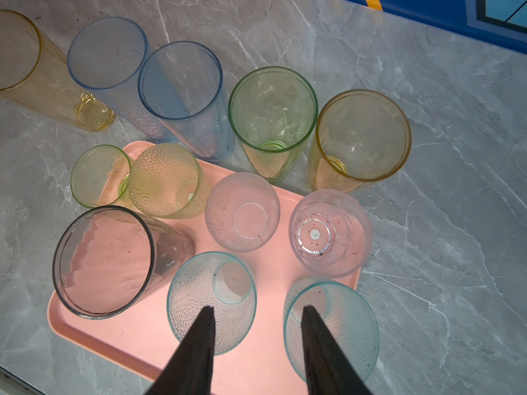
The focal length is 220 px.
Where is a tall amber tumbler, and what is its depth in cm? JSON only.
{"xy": [15, 66], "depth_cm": 26.0}
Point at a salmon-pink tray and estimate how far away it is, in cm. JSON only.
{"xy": [134, 339], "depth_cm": 29.6}
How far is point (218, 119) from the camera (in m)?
0.234
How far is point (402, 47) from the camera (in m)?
0.375
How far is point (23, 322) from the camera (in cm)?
30.8
